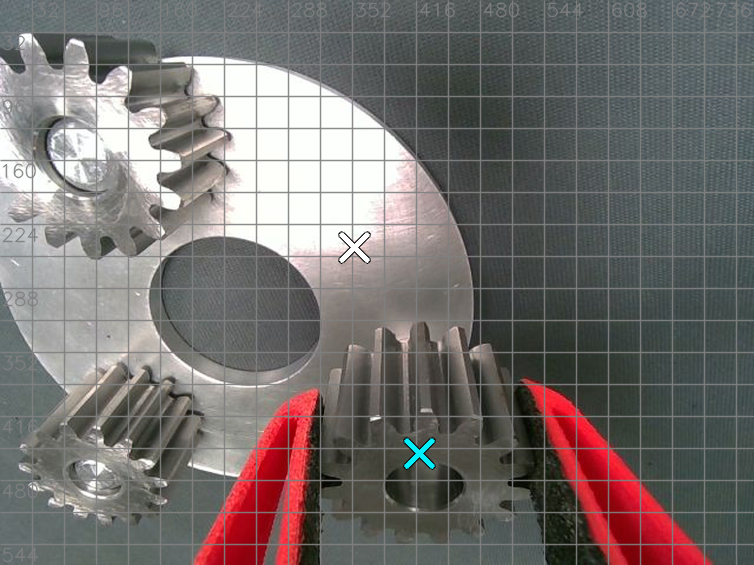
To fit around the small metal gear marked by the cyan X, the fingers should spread 4 cm.
